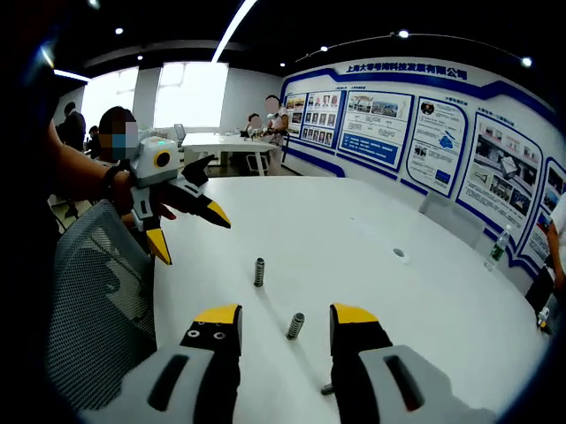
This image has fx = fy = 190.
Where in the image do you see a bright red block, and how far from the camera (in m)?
This image doesn't seem to have a bright red block in it.

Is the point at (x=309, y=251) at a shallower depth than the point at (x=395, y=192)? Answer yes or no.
yes

